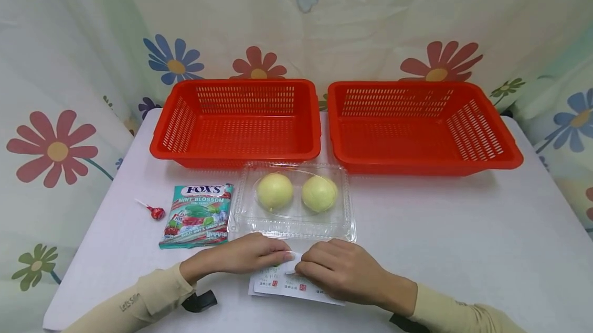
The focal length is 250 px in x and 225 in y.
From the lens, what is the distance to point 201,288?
16.96 inches

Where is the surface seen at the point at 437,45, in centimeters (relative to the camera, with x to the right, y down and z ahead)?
(30.1, -28.7, 58.1)

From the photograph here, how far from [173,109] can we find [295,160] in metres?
0.32

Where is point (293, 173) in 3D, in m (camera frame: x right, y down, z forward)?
(-0.007, 0.020, 0.608)

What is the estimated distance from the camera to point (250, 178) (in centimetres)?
52.5

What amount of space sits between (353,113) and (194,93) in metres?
0.43

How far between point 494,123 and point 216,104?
0.64 metres

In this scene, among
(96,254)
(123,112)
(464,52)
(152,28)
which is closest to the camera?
(96,254)

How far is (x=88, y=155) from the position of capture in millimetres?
528

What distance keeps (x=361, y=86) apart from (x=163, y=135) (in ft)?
1.57

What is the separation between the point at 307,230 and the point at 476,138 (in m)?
0.44

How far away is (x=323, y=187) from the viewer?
0.48 m

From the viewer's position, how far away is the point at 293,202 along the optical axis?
53.7cm

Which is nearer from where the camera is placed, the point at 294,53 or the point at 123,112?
the point at 294,53

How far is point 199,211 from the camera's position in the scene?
1.621 feet

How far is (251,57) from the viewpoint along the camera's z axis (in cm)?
60.8

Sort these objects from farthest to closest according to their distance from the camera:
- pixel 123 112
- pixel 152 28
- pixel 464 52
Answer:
pixel 123 112 > pixel 464 52 > pixel 152 28

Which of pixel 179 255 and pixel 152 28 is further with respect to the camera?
pixel 152 28

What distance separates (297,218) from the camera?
529 mm

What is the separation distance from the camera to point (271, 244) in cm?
38.2

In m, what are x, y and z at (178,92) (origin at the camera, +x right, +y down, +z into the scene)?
(-0.289, -0.200, 0.596)

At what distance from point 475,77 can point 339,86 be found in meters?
0.32
